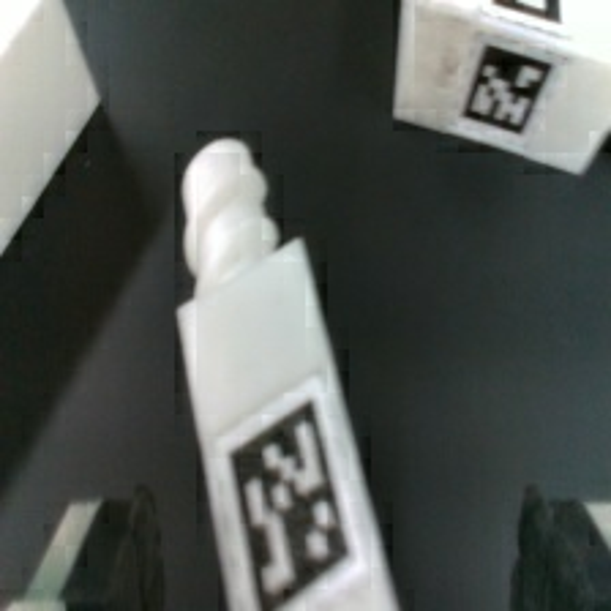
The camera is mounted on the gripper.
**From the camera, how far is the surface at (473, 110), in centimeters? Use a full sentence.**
The distance between the lens and the surface at (473, 110) is 14.1 cm.

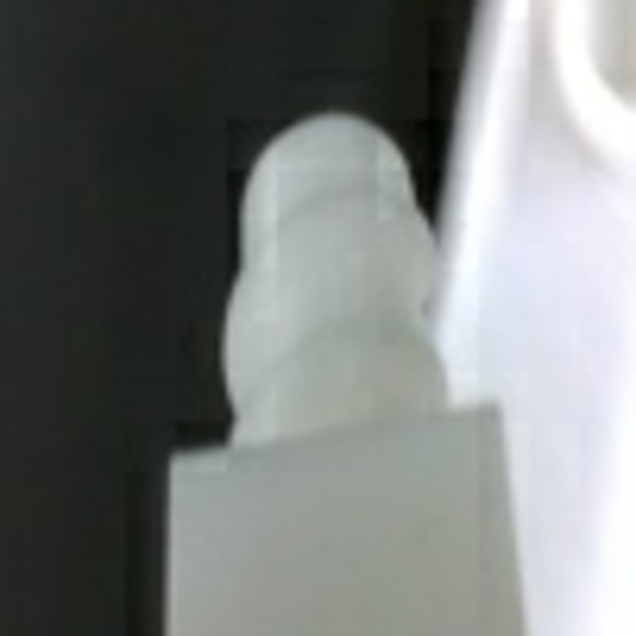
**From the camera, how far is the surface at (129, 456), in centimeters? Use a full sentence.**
The distance between the lens and the surface at (129, 456) is 21.6 cm.

